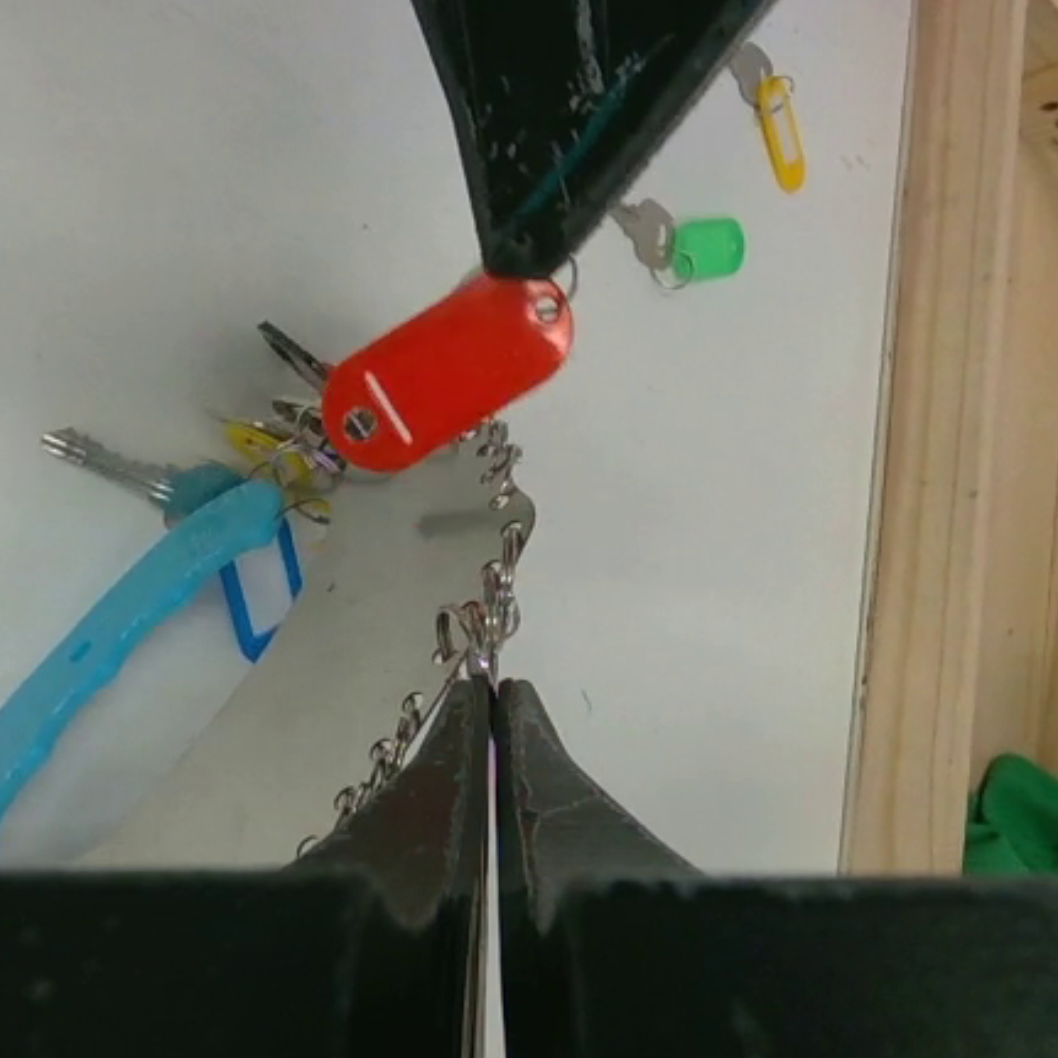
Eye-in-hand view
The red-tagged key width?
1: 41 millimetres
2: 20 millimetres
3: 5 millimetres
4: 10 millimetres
2
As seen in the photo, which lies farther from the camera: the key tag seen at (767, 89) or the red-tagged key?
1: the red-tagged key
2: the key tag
2
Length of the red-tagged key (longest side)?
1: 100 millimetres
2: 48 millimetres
2
